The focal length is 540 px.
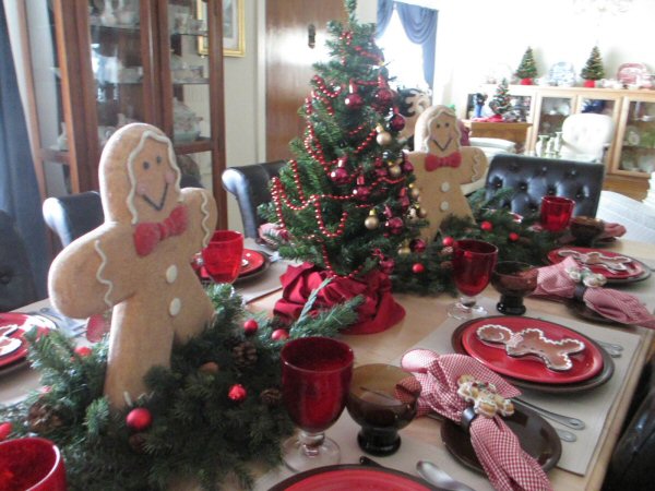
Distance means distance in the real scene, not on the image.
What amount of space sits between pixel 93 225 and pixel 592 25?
6.80 m

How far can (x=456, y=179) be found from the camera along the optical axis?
1.45m

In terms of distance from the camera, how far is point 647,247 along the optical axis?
1634 millimetres

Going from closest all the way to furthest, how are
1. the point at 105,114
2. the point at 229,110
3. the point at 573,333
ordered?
the point at 573,333
the point at 105,114
the point at 229,110

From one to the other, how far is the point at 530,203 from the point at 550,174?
0.13 m

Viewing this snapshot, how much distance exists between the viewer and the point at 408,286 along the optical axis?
4.00 ft

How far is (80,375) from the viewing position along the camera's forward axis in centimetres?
68

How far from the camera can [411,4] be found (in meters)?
6.26

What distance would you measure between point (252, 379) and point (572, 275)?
2.51 feet

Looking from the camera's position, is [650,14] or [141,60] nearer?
[141,60]

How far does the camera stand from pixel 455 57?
23.8ft

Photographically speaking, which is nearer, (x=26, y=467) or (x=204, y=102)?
(x=26, y=467)

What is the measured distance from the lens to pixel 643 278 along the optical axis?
4.19ft

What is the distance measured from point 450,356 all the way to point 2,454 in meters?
0.55

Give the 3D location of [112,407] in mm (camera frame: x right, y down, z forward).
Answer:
(-264, 200, 668)

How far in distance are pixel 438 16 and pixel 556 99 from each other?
1.79 meters

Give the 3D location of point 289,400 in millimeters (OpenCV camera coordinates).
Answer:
(-43, 178, 621)

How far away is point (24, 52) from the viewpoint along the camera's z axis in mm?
2172

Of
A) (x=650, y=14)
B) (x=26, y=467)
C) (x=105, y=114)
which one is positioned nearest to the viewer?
(x=26, y=467)

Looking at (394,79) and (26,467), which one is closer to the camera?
(26,467)

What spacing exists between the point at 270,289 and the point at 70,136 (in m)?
1.32

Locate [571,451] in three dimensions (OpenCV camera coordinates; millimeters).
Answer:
(307, 259, 683)

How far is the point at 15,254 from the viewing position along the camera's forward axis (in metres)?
1.32
